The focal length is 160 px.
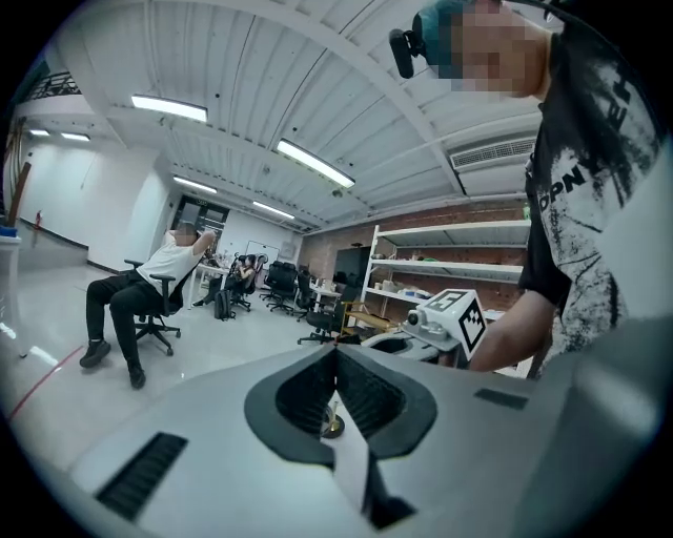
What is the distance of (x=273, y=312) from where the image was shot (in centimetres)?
345.7

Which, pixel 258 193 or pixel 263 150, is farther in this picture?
pixel 258 193

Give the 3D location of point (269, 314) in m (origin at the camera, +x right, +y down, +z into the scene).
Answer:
(-1.408, 0.993, 3.206)

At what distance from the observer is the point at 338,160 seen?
2.293 metres

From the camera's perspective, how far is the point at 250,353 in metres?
1.583

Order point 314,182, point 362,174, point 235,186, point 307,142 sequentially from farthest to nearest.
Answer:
point 235,186 → point 314,182 → point 362,174 → point 307,142

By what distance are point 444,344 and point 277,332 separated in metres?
2.662

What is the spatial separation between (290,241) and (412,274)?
398.2 centimetres

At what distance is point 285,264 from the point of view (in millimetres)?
4123

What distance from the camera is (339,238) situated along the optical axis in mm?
4394

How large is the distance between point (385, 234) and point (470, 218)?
51.83 inches

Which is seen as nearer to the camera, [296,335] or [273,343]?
[273,343]

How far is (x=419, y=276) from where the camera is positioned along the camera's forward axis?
2.328 m

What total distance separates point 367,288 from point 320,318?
819 mm

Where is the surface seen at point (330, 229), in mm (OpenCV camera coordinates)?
(-133, -1186, 4694)

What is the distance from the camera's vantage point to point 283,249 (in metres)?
5.024

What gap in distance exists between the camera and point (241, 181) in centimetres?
341.2

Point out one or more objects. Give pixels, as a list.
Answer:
- seated person (142, 294)
- small brass-coloured knob (332, 427)
- bare forearm (514, 330)
